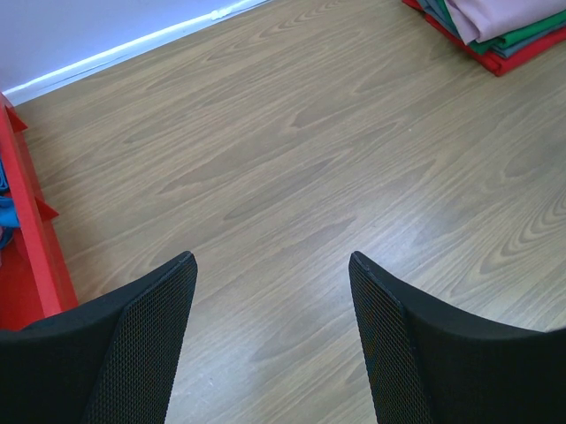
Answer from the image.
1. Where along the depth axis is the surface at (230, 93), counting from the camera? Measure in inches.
19.0in
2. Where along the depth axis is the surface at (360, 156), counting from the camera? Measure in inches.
17.3in
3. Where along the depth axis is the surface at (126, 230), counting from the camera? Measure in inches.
15.5in
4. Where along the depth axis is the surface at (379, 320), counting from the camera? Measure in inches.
4.1in
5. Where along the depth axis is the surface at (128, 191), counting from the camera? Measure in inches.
16.4in
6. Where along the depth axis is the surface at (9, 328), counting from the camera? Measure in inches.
13.5in
